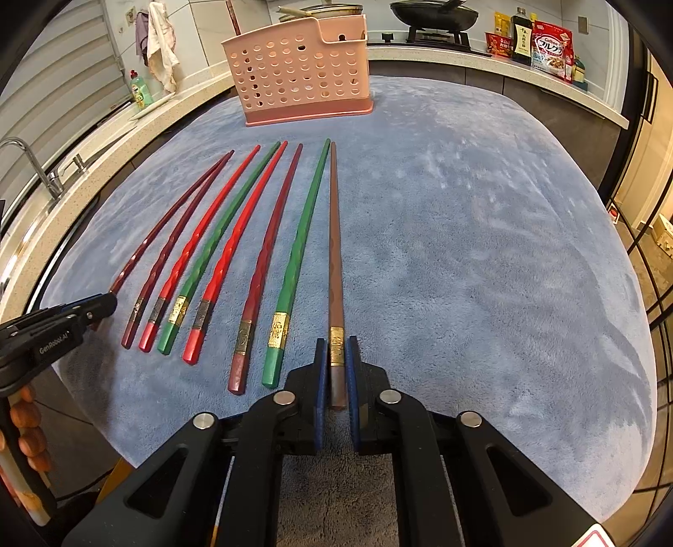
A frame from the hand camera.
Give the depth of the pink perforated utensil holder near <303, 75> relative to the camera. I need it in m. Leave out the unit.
0.248
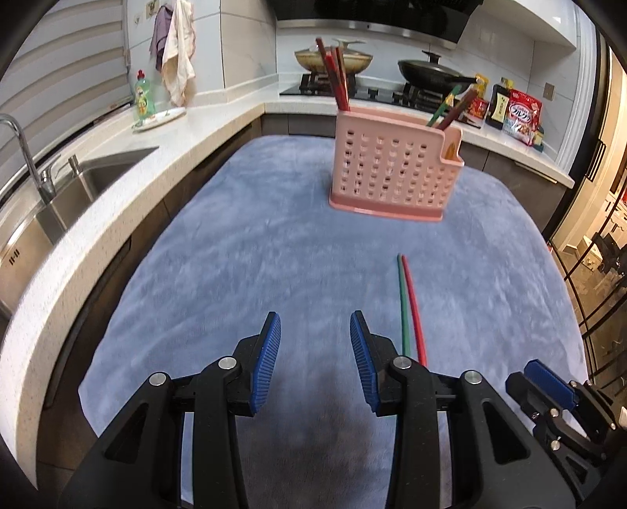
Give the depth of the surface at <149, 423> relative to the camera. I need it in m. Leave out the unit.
0.044
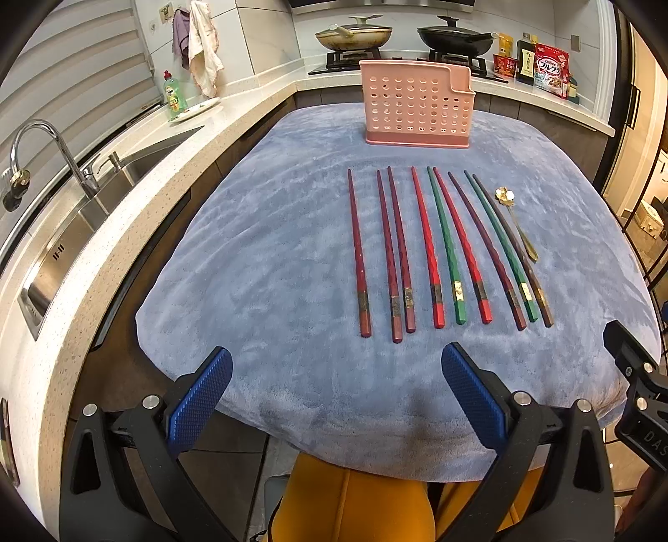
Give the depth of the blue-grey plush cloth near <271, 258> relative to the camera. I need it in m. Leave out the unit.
0.262
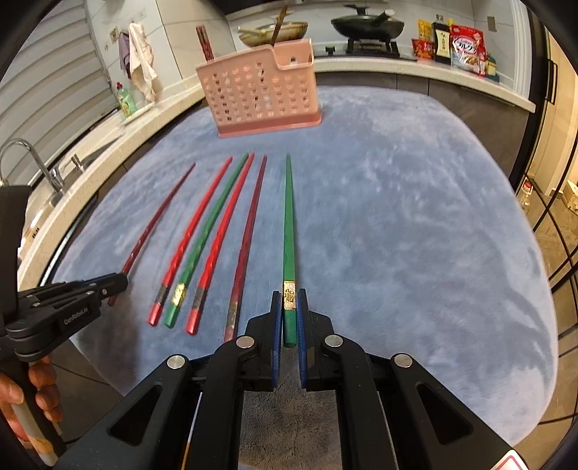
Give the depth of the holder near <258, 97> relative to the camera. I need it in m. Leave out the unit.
0.294
